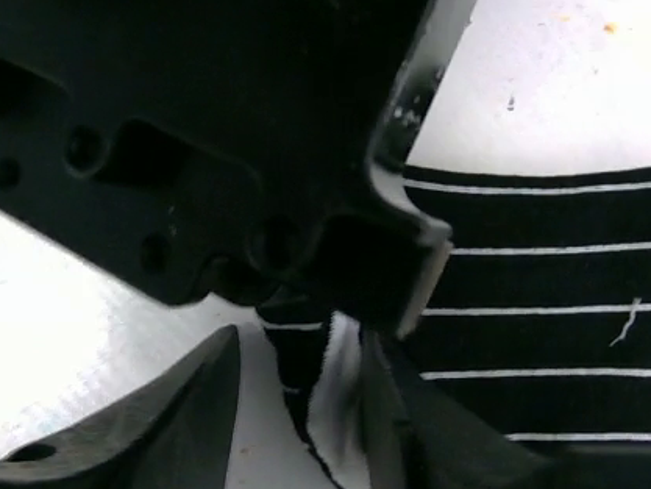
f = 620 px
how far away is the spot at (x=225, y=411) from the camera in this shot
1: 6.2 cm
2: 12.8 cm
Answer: 2: 12.8 cm
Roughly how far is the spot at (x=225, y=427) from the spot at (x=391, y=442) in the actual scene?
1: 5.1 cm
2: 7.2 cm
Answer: 1: 5.1 cm
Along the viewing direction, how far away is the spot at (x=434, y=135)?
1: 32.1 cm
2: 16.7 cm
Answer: 2: 16.7 cm
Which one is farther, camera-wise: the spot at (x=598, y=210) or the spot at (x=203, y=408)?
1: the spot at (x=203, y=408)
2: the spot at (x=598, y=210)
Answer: 2: the spot at (x=598, y=210)
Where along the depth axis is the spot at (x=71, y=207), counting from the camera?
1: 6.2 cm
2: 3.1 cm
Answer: 1: 6.2 cm
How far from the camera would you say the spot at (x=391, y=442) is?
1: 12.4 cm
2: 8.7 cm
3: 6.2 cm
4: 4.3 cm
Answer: 2: 8.7 cm
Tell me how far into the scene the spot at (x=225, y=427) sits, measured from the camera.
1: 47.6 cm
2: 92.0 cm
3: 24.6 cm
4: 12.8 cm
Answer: 4: 12.8 cm
